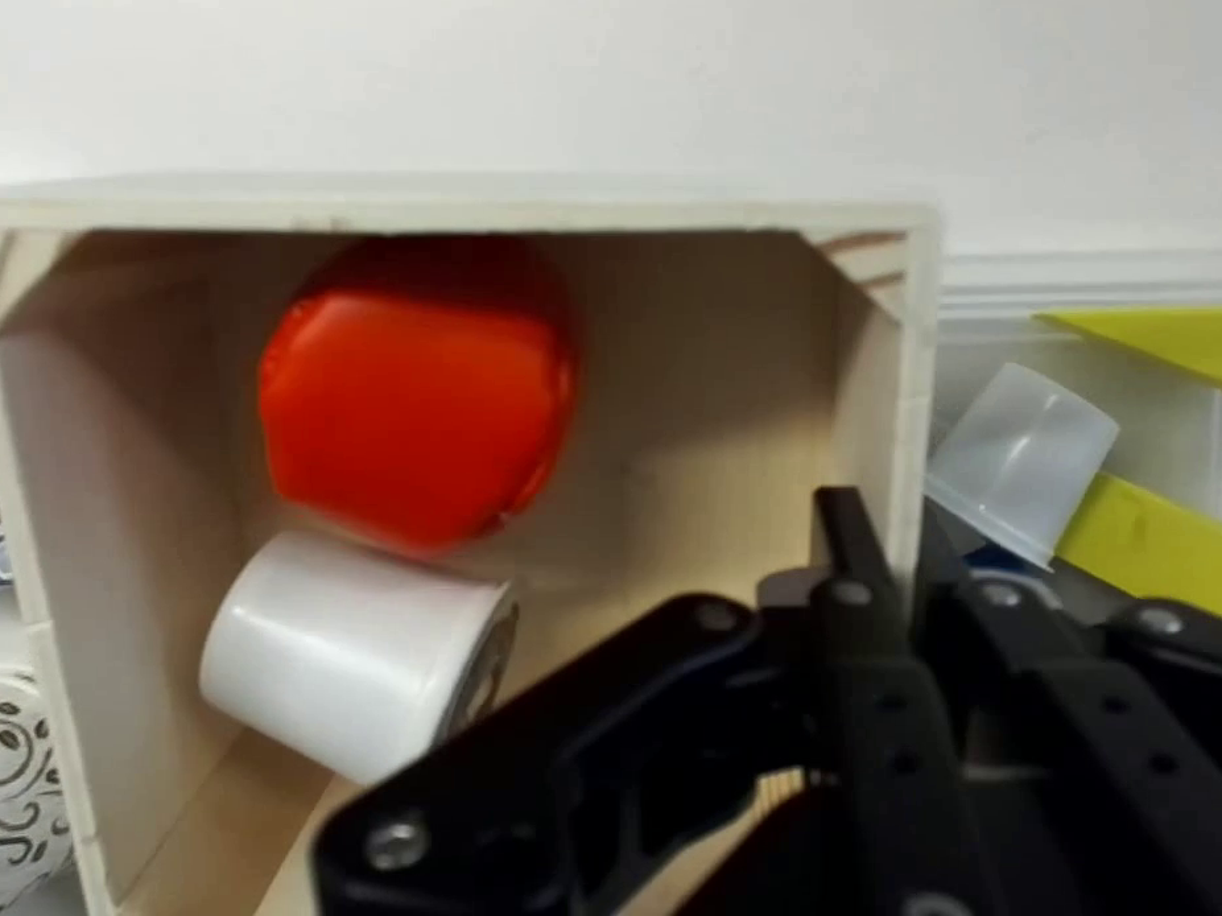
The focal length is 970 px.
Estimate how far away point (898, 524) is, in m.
0.140
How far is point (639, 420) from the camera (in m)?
0.187
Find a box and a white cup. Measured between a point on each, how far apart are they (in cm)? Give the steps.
Box: at (756, 317), depth ≈ 18.1 cm
White cup: at (1020, 456), depth ≈ 27.2 cm
Offset in the image plane ≈ 8.5 cm
Depth offset = 27.2 − 18.1 = 9.1 cm
Straight-line distance = √(offset in the image plane² + depth offset²) = √(8.5² + 9.1²) = 12.5 cm
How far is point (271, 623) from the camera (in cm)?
15.9
